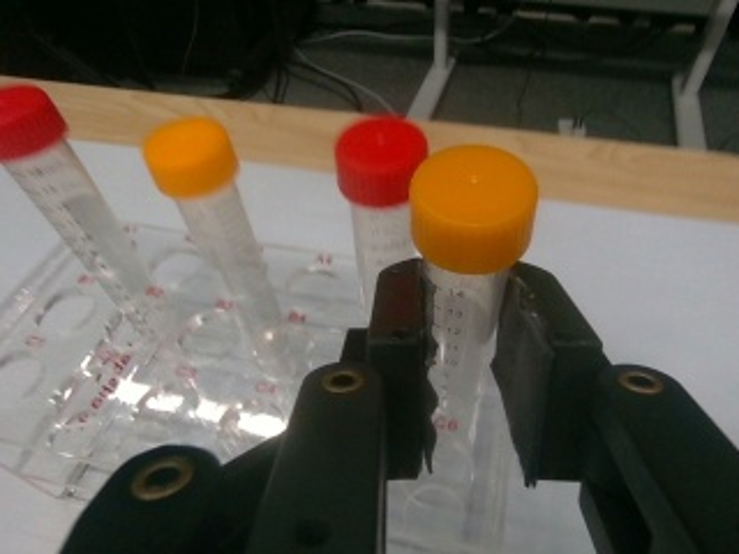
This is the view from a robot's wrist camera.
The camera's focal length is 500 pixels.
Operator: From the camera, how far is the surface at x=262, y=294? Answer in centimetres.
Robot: 16.0 cm
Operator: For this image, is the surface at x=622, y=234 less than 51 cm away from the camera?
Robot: yes
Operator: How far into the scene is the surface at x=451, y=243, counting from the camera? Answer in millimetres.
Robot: 66 mm
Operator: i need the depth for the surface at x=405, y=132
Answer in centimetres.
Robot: 11.1 cm
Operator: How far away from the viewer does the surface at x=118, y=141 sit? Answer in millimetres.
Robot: 386 mm
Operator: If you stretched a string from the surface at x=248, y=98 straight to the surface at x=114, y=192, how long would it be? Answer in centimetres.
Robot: 139.5 cm
